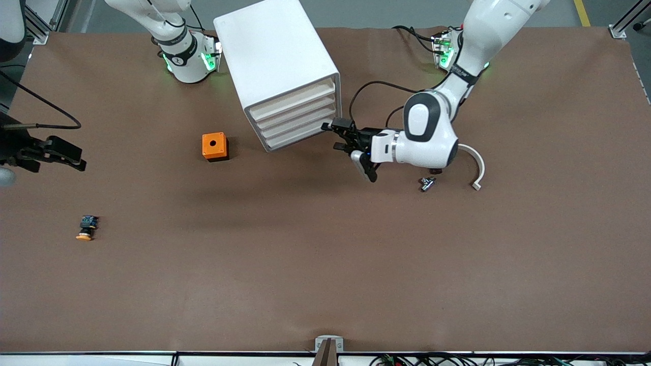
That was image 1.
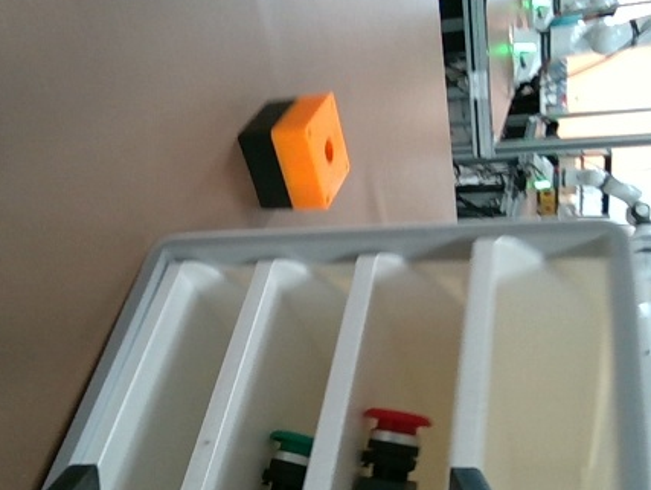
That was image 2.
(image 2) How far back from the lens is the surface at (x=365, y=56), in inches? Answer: 31.9
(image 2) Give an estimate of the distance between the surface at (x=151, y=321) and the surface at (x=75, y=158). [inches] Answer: 4.2
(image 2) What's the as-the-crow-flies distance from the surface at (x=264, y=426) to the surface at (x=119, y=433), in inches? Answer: 3.3
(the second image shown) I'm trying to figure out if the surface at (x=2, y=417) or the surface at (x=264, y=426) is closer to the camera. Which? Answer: surface at (x=2, y=417)
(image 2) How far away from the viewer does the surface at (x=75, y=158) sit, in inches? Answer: 13.3
